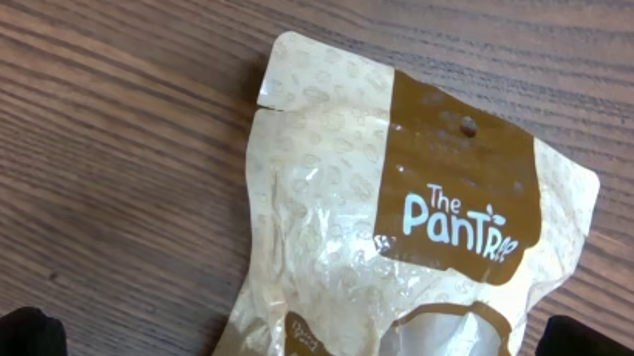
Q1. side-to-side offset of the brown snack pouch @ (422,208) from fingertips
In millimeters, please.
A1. Estimate: 41 millimeters right.

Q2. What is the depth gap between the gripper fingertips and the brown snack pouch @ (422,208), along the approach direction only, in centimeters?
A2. That'd be 6.5 centimeters.

